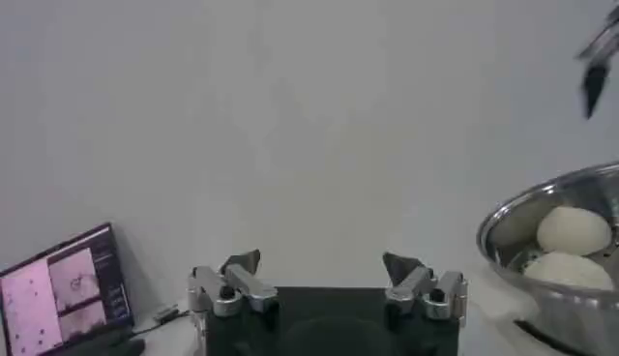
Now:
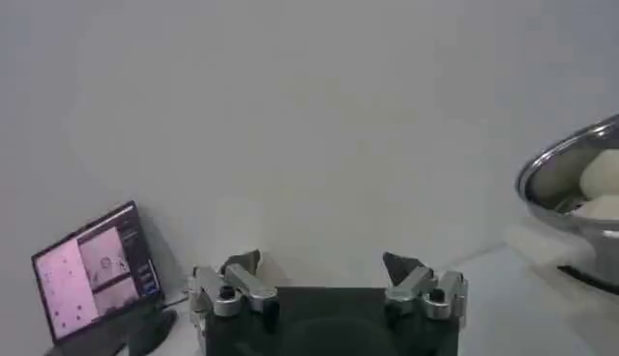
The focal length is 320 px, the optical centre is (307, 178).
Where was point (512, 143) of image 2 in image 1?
[481, 188]
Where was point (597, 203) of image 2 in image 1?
[547, 260]
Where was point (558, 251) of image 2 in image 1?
[509, 306]
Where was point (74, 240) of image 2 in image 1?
[44, 260]
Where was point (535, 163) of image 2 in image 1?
[495, 216]
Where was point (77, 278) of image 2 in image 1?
[43, 299]
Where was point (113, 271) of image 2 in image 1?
[82, 294]
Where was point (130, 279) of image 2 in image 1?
[99, 302]
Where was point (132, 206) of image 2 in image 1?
[109, 228]
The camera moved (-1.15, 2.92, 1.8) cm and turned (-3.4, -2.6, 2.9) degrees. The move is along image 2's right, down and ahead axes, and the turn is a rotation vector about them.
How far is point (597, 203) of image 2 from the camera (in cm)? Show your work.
In image 1: (547, 260)
Lens distortion: small
Corrected for the turn = (547, 260) rotated by (3.4, 2.6, -2.9) degrees = (571, 230)
Disparity in y = 230 − 203 = 27 px
Pixels from centre = 230 − 178 = 52 px
Depth = (focal length × move down − pixels from centre × move ahead) / disparity = (320 × 2.92 − 52 × 1.8) / 27 = (934.4 − 93.6) / 27 = 840.8 / 27 = 31.1 cm
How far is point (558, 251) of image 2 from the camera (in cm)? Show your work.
In image 1: (509, 306)
Lens distortion: small
Corrected for the turn = (509, 306) rotated by (3.4, 2.6, -2.9) degrees = (531, 277)
Disparity in x = 531 − 558 = -27 px
Pixels from centre = 531 − 307 = 224 px
Depth = (focal length × move right − pixels from centre × move ahead) / disparity = (320 × (-1.15) − 224 × 1.8) / (-27) = (-368 − 403.2) / (-27) = -771.2 / (-27) = 28.6 cm
